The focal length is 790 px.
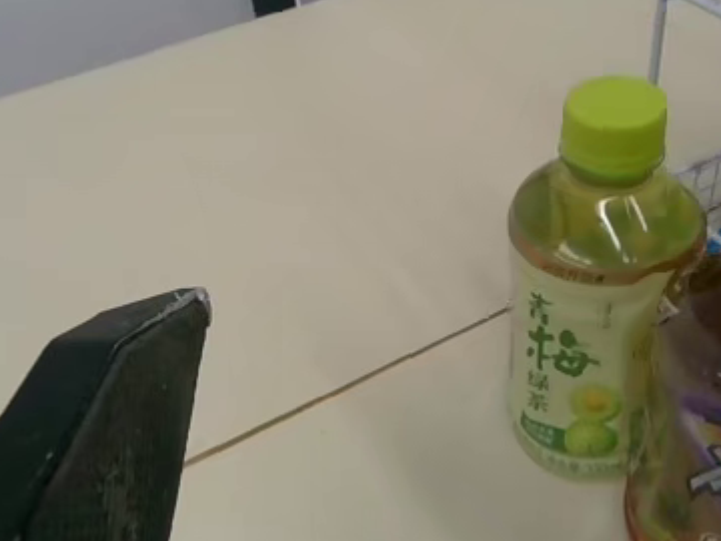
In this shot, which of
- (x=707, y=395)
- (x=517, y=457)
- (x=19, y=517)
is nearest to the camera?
(x=19, y=517)

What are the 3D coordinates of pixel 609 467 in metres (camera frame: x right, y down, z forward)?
(0.094, 0.074, 0.293)

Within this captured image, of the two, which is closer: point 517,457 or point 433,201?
point 517,457

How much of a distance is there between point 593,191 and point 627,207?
0.01 metres

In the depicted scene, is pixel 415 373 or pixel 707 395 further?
pixel 415 373

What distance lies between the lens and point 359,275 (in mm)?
414

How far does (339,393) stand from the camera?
36.2cm

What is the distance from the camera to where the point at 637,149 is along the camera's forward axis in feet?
0.70

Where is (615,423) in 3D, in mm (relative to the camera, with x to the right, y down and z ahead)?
(90, 54, 275)

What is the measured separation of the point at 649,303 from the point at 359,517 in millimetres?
147

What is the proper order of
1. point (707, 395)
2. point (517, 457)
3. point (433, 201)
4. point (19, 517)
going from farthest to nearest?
point (433, 201) > point (517, 457) > point (707, 395) > point (19, 517)

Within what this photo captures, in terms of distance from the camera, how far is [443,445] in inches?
13.01

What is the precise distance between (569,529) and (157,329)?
25.0cm

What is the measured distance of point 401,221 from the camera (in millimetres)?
438

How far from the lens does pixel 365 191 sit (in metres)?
0.46

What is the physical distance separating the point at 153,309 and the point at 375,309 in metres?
0.31

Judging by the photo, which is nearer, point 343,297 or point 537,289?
point 537,289

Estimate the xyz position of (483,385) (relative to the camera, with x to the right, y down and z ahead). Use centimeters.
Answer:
(5.5, 5.1, 34.9)

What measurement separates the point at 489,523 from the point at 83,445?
0.26 m

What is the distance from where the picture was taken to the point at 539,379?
0.889 feet

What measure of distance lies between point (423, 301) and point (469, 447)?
0.09 meters

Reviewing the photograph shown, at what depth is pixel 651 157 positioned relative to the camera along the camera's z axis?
0.22 meters

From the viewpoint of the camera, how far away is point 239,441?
0.35m
